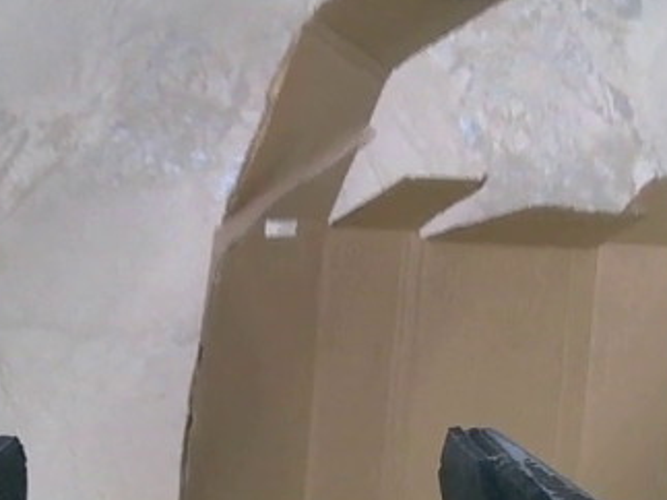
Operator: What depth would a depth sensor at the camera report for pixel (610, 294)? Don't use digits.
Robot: thirty-eight centimetres
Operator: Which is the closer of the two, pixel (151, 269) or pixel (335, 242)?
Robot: pixel (335, 242)
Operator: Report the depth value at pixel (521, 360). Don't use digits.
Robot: thirty-seven centimetres
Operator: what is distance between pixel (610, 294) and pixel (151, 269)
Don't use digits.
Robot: twenty centimetres
